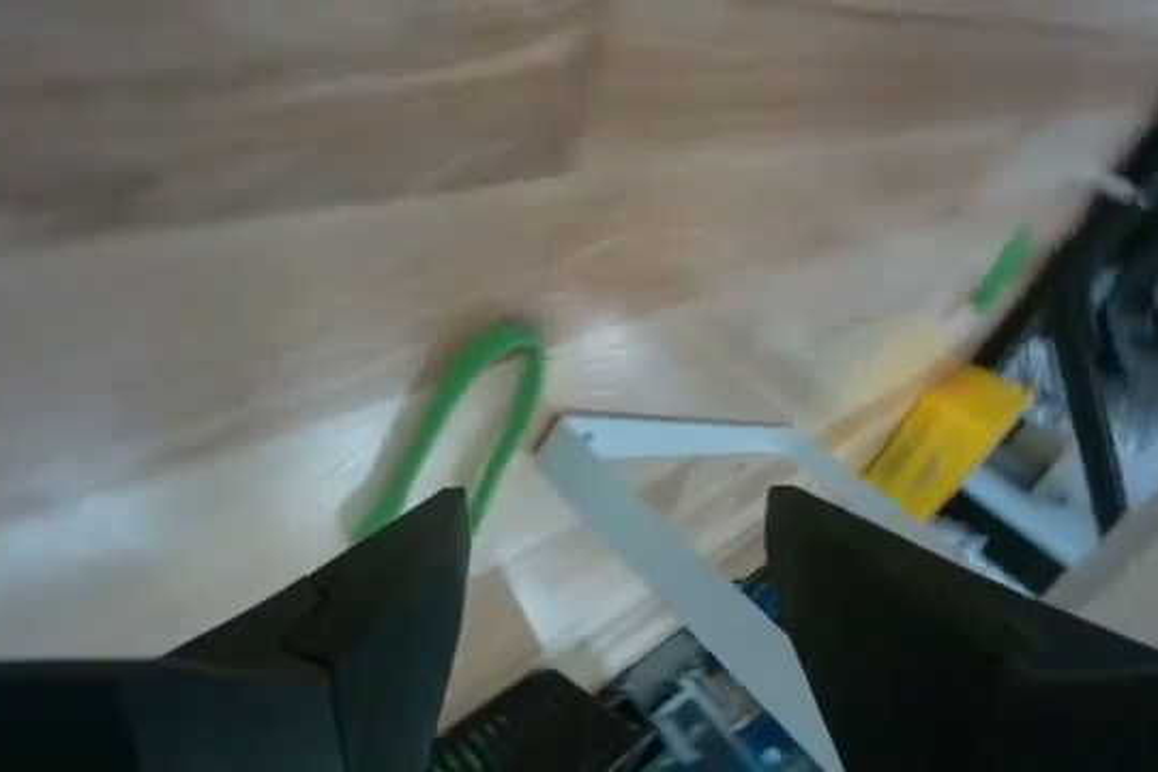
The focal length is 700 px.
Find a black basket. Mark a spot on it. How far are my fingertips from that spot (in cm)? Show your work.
Where the fingertips would meet: at (626, 514), depth ≈ 11.0 cm
Black basket: at (541, 730), depth ≈ 29.4 cm
Forward = object depth − fingertip depth = 29.4 − 11.0 = 18.4 cm
Right of the fingertips ≈ -1.9 cm
Down from the fingertips ≈ 12.5 cm
Straight-line distance = √(forward² + right² + down²) = √(18.4² + (-1.9)² + 12.5²) = 22.3 cm
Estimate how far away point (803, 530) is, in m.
0.093
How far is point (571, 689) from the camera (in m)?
0.315
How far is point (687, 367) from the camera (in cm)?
22.0
